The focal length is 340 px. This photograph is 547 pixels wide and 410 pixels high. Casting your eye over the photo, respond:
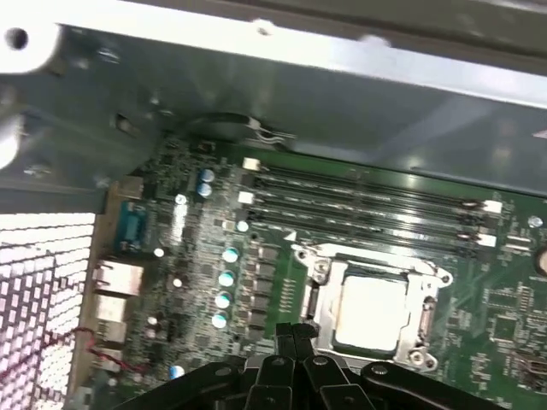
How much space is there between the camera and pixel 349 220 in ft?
0.71

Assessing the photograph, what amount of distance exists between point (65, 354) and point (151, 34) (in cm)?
17.3

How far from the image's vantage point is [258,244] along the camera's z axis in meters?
0.22

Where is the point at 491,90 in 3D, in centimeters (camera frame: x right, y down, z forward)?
(4.5, -2.4, 6.9)

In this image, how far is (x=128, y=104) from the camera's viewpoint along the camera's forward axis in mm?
132

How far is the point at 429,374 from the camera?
0.21 m

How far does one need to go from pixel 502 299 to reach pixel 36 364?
26.5cm

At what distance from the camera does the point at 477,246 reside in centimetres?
20.4

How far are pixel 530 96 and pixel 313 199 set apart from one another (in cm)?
15.1

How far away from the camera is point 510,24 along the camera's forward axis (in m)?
0.07

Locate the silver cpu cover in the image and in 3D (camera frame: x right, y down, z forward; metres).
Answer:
(425, 319), at (0.097, 0.070, 0.212)

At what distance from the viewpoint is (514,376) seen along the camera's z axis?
0.718 feet

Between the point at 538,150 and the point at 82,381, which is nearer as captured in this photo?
the point at 538,150

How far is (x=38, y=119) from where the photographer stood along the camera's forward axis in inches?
3.51

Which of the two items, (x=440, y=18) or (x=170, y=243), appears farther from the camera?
(x=170, y=243)

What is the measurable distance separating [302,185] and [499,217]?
0.13 m

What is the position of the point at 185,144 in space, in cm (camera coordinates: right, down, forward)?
(-5.5, -4.1, 21.7)

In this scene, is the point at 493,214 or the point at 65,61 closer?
the point at 65,61
